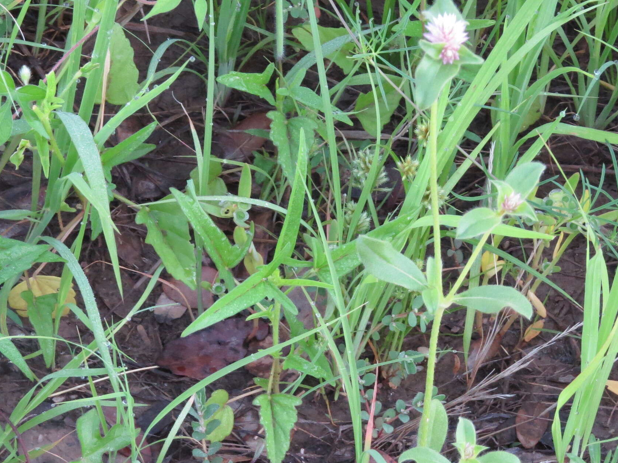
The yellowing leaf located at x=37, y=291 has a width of 3 centimetres.
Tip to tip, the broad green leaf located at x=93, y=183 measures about 10 centimetres.
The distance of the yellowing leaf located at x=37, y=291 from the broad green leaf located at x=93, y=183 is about 13 centimetres.
